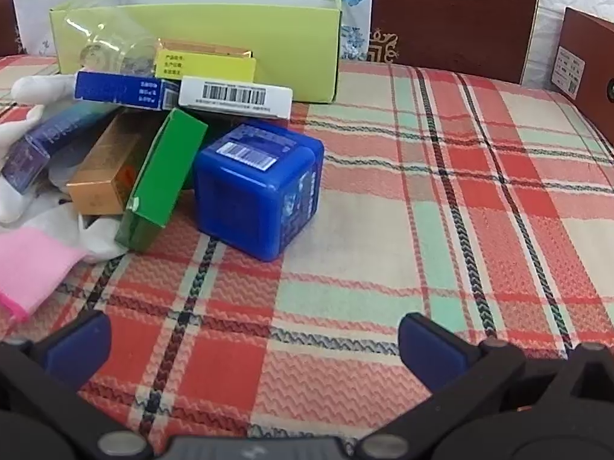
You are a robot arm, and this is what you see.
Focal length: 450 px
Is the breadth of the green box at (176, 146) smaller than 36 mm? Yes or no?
yes
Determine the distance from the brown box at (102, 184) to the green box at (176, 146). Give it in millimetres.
51
